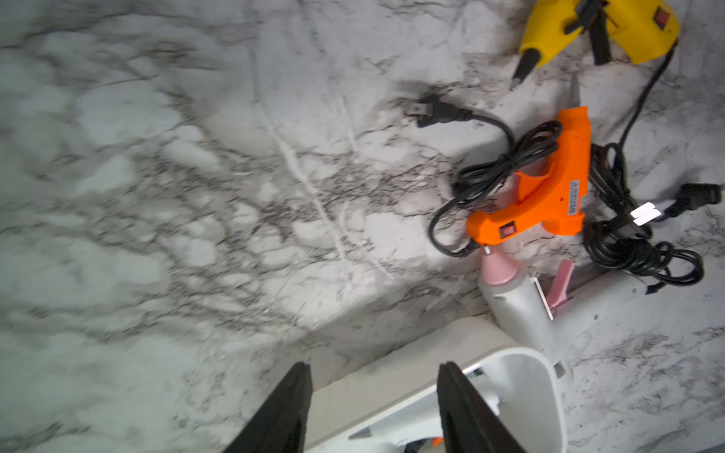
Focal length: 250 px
Question: Reading the picture downward from its upper edge, which comes last, the orange glue gun seen at x=549, y=194 or the yellow glue gun seen at x=640, y=24?
Answer: the orange glue gun

Question: As the wrist camera sees it, which direction, left or right, takes the gripper away from contact with the yellow glue gun seen at x=640, y=24?
Answer: left

Question: If the gripper shifted slightly left, as seen from its camera, would its distance to the orange glue gun seen at x=549, y=194 become larger or smaller?
Answer: larger

Question: Would at least one of these be false in the camera view: 'the yellow glue gun seen at x=640, y=24 is left of the gripper', 'the gripper is right of the yellow glue gun seen at x=640, y=24'?
Answer: yes

